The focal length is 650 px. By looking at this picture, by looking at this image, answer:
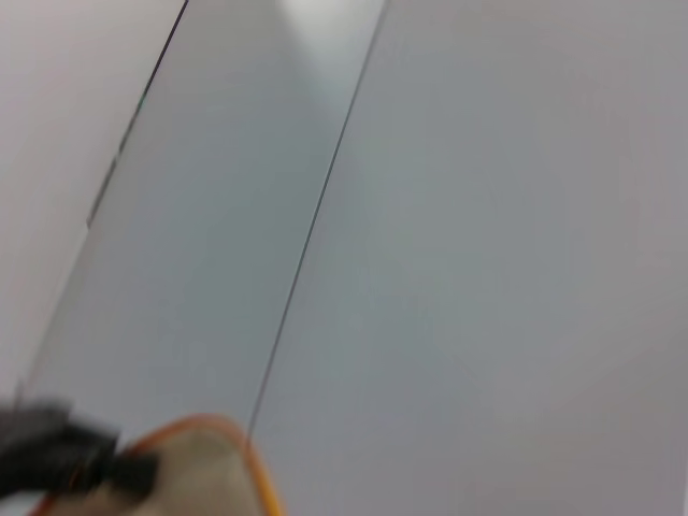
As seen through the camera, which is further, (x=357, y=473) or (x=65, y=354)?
(x=65, y=354)

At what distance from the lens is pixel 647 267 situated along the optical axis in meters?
0.57

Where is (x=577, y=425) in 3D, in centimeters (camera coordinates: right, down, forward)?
(18.8, 13.7, 54.4)

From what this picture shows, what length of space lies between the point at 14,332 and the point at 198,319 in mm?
287

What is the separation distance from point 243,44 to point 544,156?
0.48m

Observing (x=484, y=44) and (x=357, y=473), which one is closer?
(x=357, y=473)

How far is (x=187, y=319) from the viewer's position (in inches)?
30.48

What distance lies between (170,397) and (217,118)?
37.6 cm

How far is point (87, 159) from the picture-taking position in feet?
3.04

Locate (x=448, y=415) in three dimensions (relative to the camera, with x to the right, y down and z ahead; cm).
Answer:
(8.9, 14.2, 59.4)

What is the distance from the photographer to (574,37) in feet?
2.25

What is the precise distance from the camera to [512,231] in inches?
24.95

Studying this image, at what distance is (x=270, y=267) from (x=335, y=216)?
0.316 ft

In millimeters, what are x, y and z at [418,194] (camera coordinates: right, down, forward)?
(72, -70, 697)

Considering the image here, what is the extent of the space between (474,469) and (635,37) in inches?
17.66

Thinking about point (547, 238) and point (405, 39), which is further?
point (405, 39)

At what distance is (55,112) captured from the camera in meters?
0.88

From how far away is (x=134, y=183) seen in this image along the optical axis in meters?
0.91

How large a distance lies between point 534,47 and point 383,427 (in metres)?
0.43

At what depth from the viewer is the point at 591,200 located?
61.0 centimetres

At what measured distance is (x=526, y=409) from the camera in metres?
0.57
